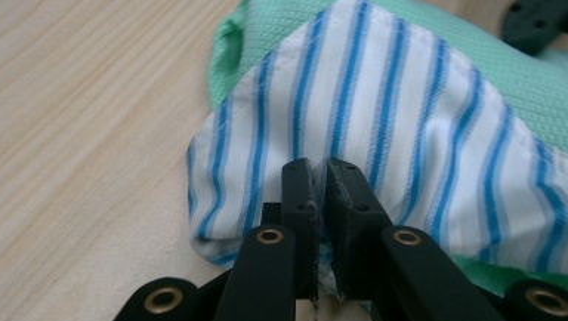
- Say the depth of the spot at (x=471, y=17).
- Its depth is about 16.8 cm.
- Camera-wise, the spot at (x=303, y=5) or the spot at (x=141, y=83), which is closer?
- It's the spot at (x=303, y=5).
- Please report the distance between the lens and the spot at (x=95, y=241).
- The spot at (x=95, y=241) sits about 11.7 cm away.
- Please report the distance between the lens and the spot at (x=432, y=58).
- 10.8 cm from the camera.
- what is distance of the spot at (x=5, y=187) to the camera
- It's roughly 12.4 cm from the lens.
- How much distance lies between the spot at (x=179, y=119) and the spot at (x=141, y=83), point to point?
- About 2.6 cm, straight-line.
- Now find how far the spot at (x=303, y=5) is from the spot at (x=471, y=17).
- approx 10.4 cm
